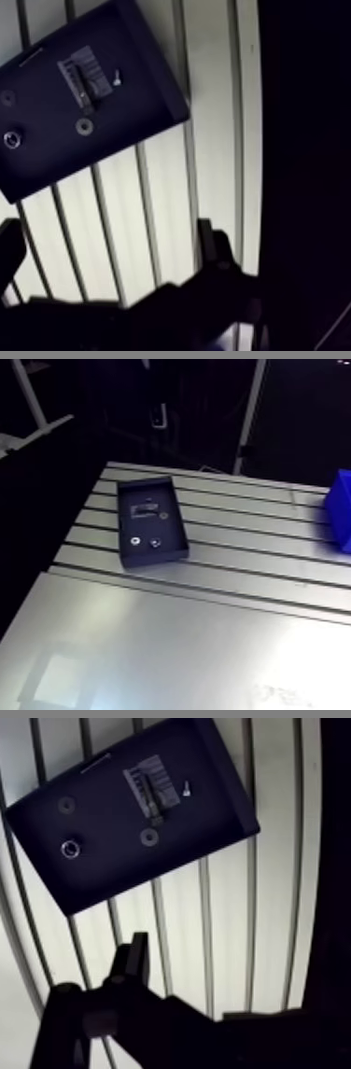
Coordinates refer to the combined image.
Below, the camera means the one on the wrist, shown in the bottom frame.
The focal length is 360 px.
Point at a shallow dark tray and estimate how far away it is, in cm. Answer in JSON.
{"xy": [209, 792], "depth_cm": 32.3}
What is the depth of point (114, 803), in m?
0.327
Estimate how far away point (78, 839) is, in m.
0.342
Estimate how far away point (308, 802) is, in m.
0.331
